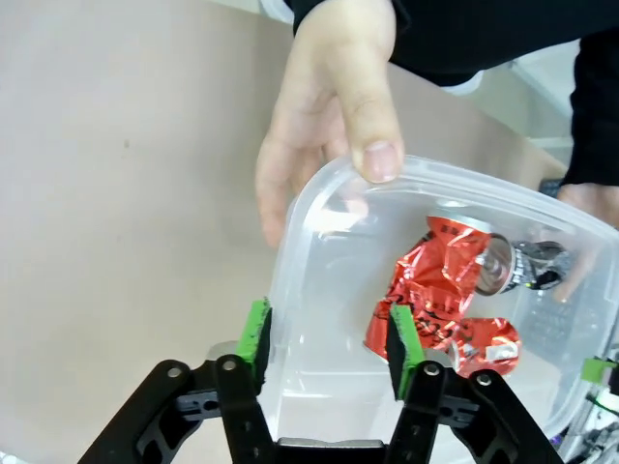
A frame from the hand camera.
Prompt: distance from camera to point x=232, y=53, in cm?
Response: 33.0 cm

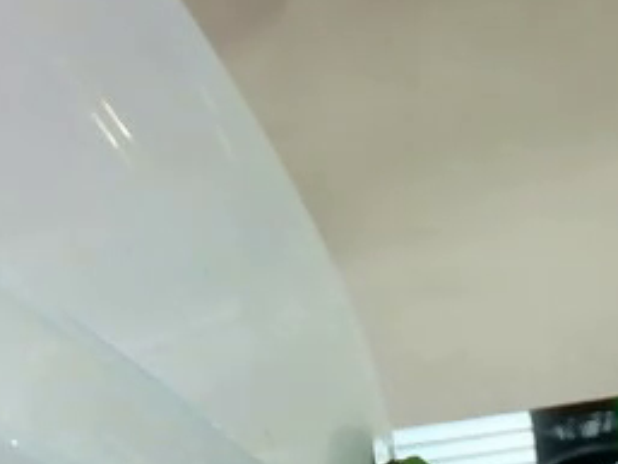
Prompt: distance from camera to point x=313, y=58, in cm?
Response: 24.5 cm

